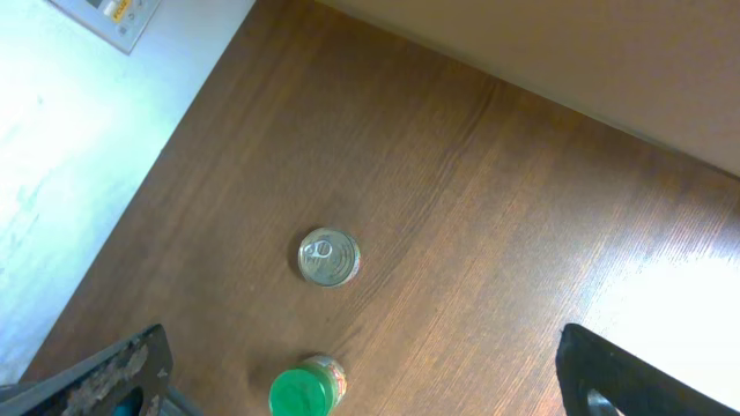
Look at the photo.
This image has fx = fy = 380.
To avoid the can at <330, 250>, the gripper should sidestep right.
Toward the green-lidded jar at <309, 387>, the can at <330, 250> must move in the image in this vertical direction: down.
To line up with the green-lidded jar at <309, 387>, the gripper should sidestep left.
